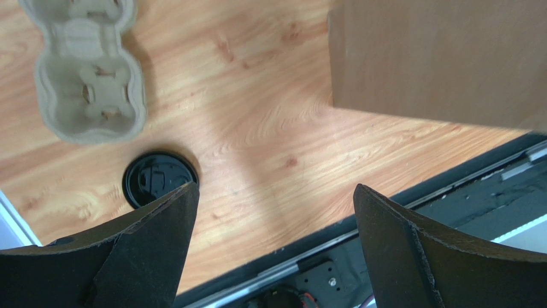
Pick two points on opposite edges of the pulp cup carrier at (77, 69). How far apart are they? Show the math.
Physical size ≈ 10.1 cm
Opposite edges: (34, 74), (139, 64)
Size in pixels = √((139 − 34)² + (74 − 64)²) = 105 px
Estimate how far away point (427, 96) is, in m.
0.19
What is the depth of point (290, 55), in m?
0.36
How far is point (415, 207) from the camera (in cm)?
44.0
